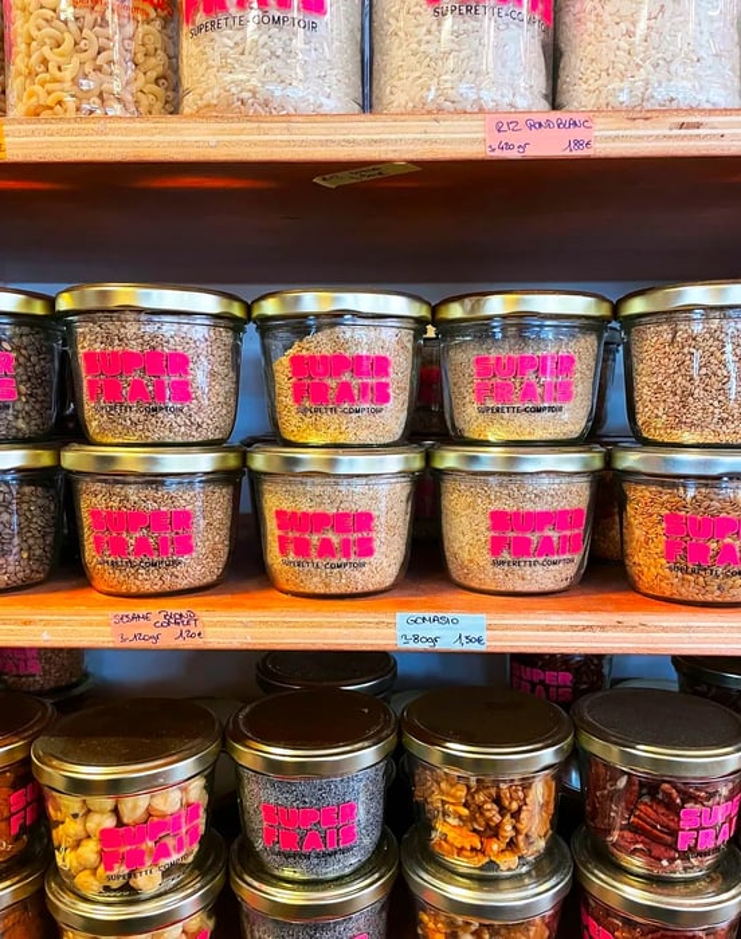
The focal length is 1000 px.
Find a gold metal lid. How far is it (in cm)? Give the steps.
Pixel: (149, 299)
Edges: (57, 295), (246, 303)
Size in pixels = √((246 − 57)² + (303 − 295)²) = 189 px
Physical size ≈ 10.4 cm
Depth = focal length × physical size ÷ size in pixels = 1000 × 10.4 ÷ 189 = 55.0 cm
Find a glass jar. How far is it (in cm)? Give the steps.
Pixel: (128, 794)
Edges: (98, 899), (157, 698)
Size in pixels = √((157 − 98)² + (899 − 698)²) = 209 px
Physical size ≈ 12.0 cm
Depth = focal length × physical size ÷ size in pixels = 1000 × 12.0 ÷ 209 = 57.4 cm
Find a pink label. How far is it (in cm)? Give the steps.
Pixel: (137, 377)
Edges: (82, 373), (189, 380)
Size in pixels = √((189 − 82)² + (380 − 373)²) = 107 px
Physical size ≈ 6.0 cm
Depth = focal length × physical size ÷ size in pixels = 1000 × 6.0 ÷ 107 = 56.1 cm
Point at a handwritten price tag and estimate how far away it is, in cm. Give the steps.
Pixel: (538, 134)
Edges: (486, 136), (594, 134)
Size in pixels = √((594 − 486)² + (136 − 134)²) = 108 px
Physical size ≈ 5.5 cm
Depth = focal length × physical size ÷ size in pixels = 1000 × 5.5 ÷ 108 = 50.9 cm
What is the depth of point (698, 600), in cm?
54.4
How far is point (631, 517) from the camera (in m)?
0.576
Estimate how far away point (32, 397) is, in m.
0.588
